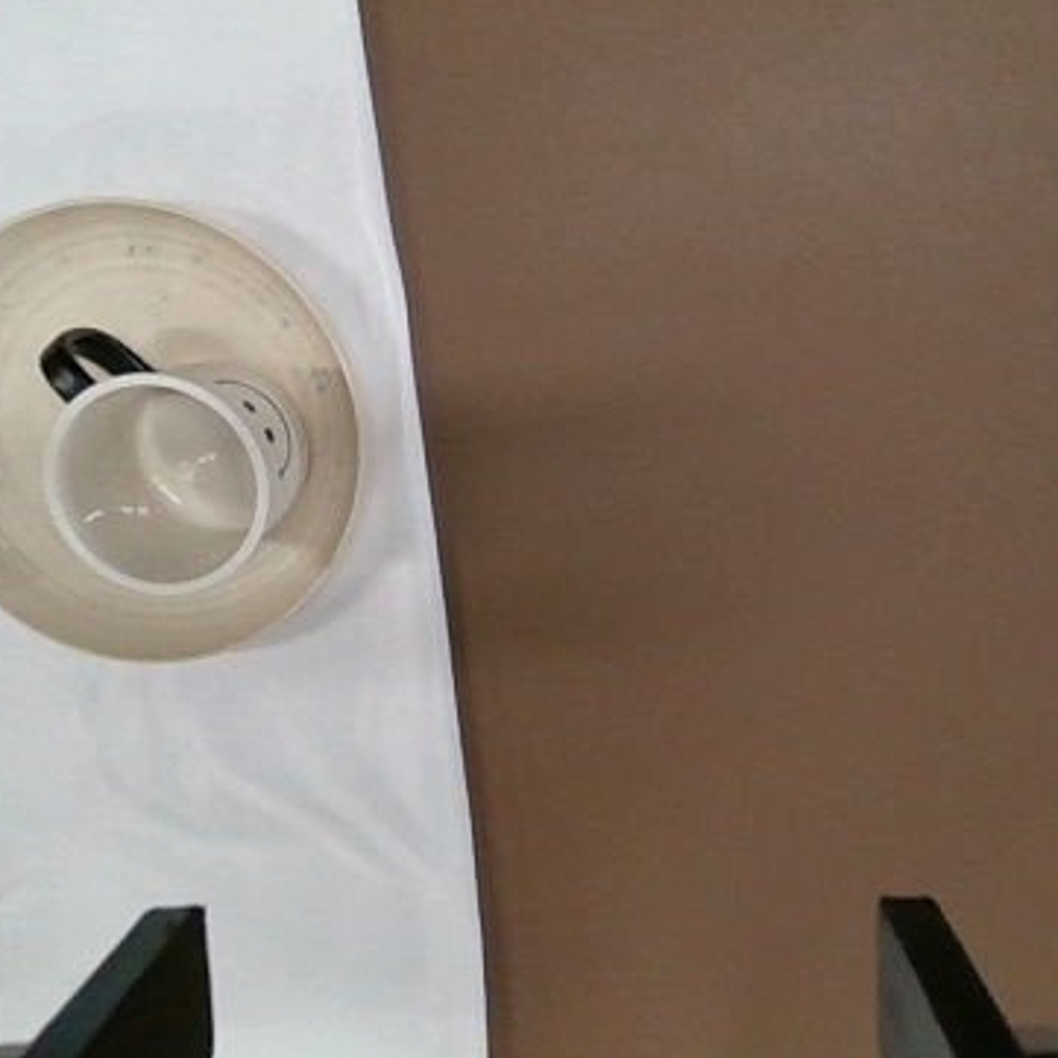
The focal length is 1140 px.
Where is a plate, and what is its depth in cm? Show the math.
Location: (139, 271)
Endpoints: (32, 624), (227, 234)
Apparent size = √((227 - 32)² + (624 - 234)²) = 436 px
Physical size ≈ 21.9 cm
Distance from the camera = focal length · physical size / apparent size = 1140 · 21.9 / 436 = 57.3 cm
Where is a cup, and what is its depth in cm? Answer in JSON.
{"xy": [174, 467], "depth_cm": 56.2}
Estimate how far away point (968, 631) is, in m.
0.579
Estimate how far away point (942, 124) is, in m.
0.523
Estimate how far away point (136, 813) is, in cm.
60.9
